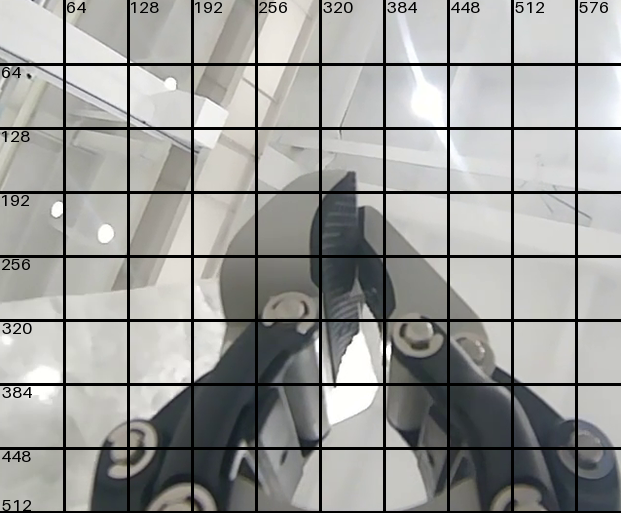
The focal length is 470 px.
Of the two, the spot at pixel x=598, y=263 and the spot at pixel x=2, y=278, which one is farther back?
The spot at pixel x=2, y=278
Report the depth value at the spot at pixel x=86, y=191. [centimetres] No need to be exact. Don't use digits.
Nine hundred fifty-two centimetres
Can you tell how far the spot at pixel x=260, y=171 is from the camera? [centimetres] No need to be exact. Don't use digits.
Eight hundred twenty centimetres
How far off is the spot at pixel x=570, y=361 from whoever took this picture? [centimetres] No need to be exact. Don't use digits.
Five hundred ninety-five centimetres
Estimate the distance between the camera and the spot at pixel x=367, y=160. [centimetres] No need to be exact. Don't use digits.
Seven hundred ninety-two centimetres
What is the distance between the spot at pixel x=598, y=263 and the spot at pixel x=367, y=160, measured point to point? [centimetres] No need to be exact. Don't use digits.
Three hundred ninety-two centimetres
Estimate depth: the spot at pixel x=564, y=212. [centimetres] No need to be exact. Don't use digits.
Six hundred nineteen centimetres
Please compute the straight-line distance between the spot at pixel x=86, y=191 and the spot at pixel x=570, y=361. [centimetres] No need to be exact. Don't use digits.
Nine hundred six centimetres
